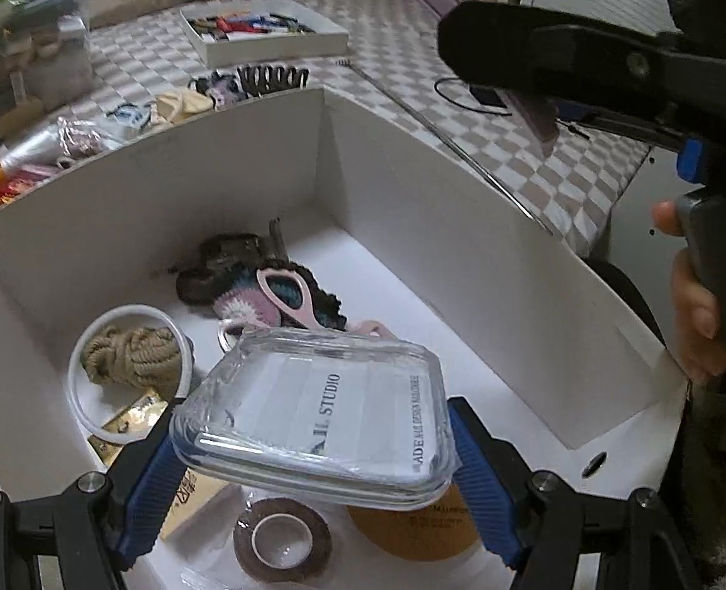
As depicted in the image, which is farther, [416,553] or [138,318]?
[138,318]

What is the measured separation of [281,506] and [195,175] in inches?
8.36

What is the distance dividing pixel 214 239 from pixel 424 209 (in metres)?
0.160

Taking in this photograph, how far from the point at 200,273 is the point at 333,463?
0.207 m

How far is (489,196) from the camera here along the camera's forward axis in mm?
206

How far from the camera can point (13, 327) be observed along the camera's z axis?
15.3 centimetres

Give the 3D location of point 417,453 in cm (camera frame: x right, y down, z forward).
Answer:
(1.4, 3.8, 8.8)

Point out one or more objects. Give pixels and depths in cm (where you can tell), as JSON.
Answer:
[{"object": "clear case", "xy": [318, 424]}, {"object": "white box", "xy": [167, 198], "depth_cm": 23.0}, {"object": "tape roll", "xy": [282, 541], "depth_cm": 15.8}, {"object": "white ring", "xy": [133, 368]}, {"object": "cork coaster", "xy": [419, 531], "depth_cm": 17.4}]

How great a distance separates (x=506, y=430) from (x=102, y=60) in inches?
33.86

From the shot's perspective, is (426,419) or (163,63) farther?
(163,63)

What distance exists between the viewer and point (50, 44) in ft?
1.098

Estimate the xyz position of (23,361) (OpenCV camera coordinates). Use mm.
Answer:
(-181, 36, 146)

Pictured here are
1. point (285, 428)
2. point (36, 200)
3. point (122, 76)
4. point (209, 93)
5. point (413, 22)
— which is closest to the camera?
point (285, 428)

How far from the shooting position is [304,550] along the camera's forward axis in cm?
15.6

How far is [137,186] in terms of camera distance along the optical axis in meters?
0.207

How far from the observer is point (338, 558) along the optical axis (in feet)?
0.576

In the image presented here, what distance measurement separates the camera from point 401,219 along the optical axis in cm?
27.0

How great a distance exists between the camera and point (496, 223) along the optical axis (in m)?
0.211
